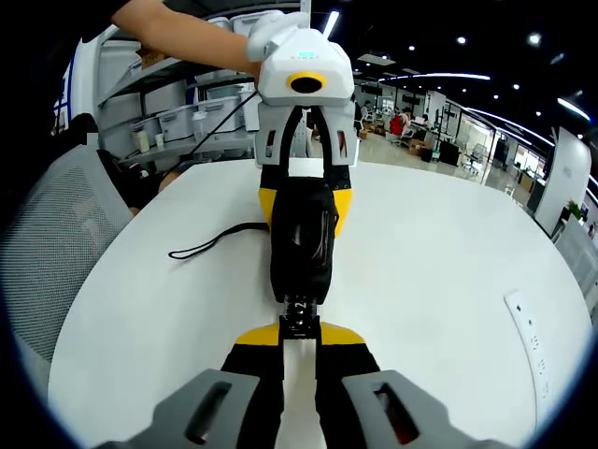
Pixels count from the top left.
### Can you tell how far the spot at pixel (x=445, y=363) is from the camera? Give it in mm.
105

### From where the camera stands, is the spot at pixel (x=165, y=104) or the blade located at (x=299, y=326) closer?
blade located at (x=299, y=326)

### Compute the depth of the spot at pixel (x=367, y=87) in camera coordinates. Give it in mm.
4466

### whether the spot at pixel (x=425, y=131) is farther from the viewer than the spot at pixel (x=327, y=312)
yes

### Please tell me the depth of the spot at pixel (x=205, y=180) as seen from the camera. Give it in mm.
375

